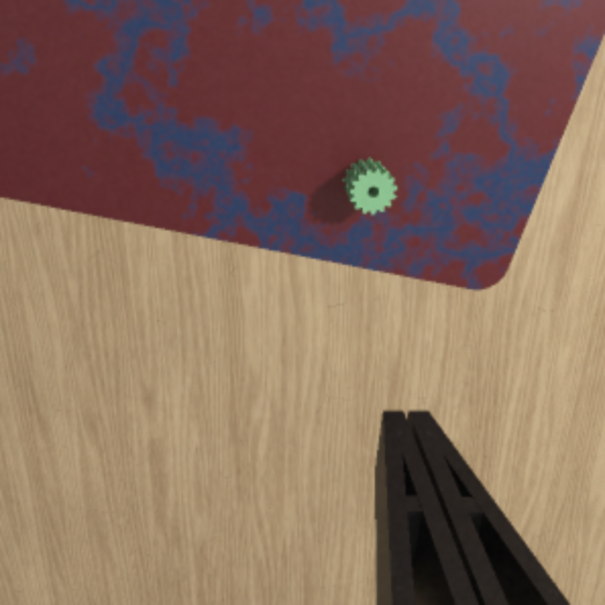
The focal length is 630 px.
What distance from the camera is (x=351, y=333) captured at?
1.213 ft

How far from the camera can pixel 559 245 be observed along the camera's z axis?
35.6 cm

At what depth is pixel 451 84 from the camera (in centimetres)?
31.1

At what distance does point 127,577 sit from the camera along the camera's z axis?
44.4 cm

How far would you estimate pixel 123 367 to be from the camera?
36.7cm

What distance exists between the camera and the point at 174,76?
0.295m

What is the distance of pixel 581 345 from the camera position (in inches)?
15.23

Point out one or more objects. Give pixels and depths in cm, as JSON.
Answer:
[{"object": "gear", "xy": [369, 178], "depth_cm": 30.5}]

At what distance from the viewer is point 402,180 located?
0.331 metres
